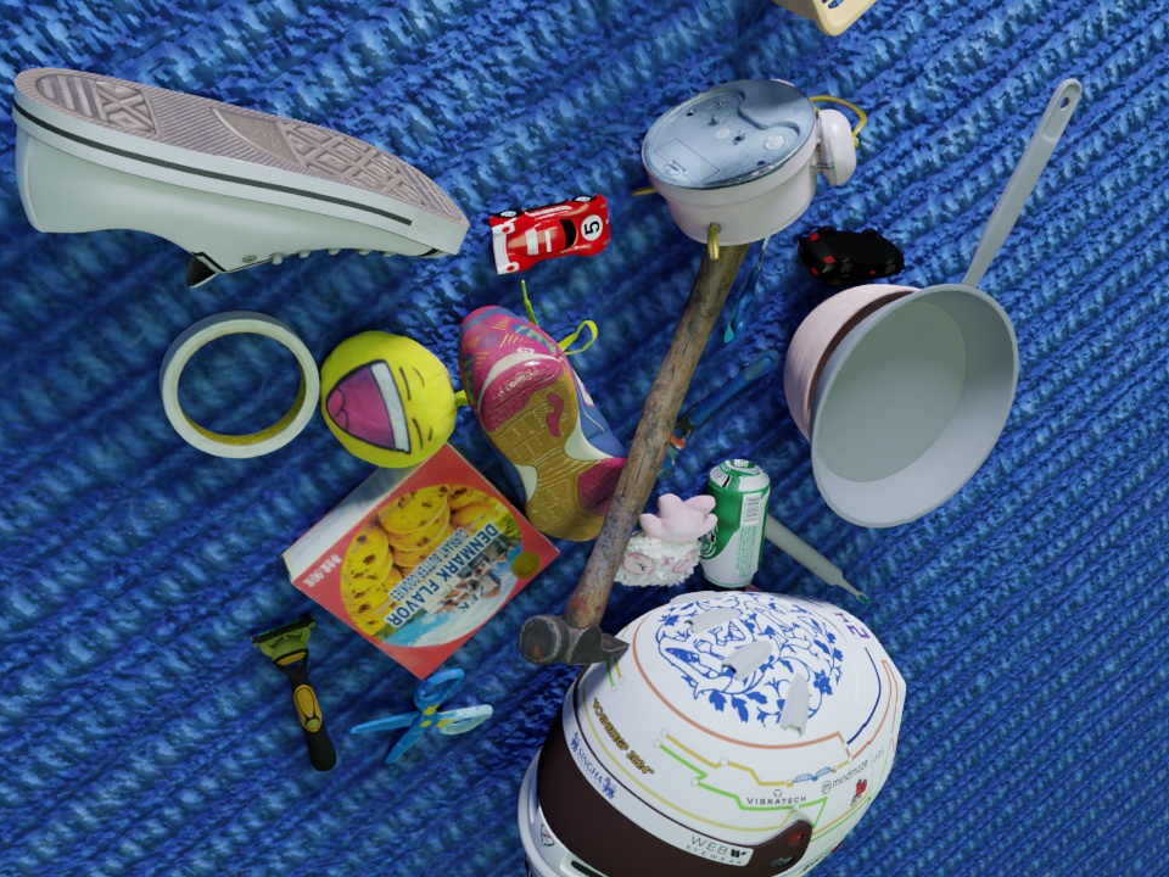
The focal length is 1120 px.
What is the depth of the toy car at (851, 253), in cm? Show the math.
Edge pixels: (798, 255), (903, 255)
Real size parallel to the image plane ≈ 8.2 cm
Apparent size = 903 - 798 = 105 px
Distance from the camera = focal length × real size / apparent size = 1120 × 8.2 / 105 = 87.5 cm
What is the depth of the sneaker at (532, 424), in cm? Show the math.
Edge pixels: (499, 305), (589, 540)
Real size parallel to the image plane ≈ 18.1 cm
Apparent size = √((589 - 499)² + (540 - 305)²) = 252 px
Distance from the camera = focal length × real size / apparent size = 1120 × 18.1 / 252 = 80.4 cm
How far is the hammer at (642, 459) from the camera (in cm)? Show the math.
Edge pixels: (749, 246), (544, 664)
Real size parallel to the image plane ≈ 33.2 cm
Apparent size = √((749 - 544)² + (664 - 246)²) = 466 px
Distance from the camera = focal length × real size / apparent size = 1120 × 33.2 / 466 = 79.8 cm
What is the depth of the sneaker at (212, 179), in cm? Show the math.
Edge pixels: (16, 147), (459, 251)
Real size parallel to the image plane ≈ 26.0 cm
Apparent size = √((459 - 16)² + (251 - 147)²) = 455 px
Distance from the camera = focal length × real size / apparent size = 1120 × 26.0 / 455 = 64.0 cm
